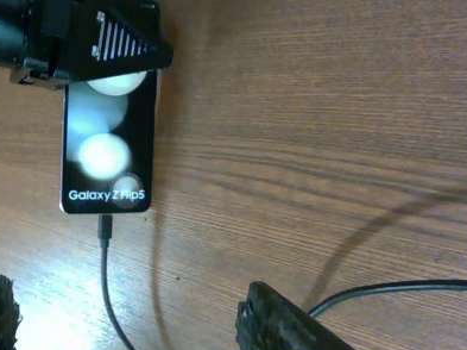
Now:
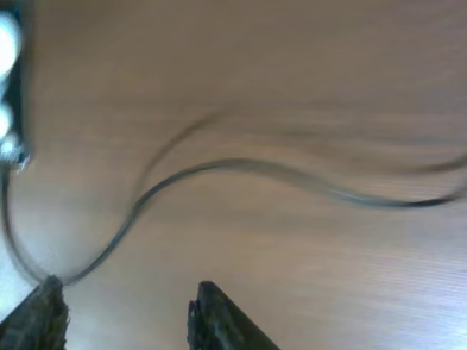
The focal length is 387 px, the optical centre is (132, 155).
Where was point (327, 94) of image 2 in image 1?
out of view
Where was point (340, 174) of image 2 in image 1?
out of view
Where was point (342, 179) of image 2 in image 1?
out of view
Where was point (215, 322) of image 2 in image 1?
on the gripper
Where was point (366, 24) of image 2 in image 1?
out of view
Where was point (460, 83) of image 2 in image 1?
out of view
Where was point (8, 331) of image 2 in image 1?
on the gripper
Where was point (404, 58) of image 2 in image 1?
out of view
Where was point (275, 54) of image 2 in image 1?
out of view
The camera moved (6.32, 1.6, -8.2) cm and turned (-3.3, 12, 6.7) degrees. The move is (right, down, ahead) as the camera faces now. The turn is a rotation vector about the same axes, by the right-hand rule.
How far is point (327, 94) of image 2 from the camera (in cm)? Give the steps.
Match in image 1: out of view, so can't triangulate
Estimated depth ≈ 26.5 cm
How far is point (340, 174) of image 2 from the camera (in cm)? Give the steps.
Match in image 1: out of view, so can't triangulate
Estimated depth ≈ 26.5 cm
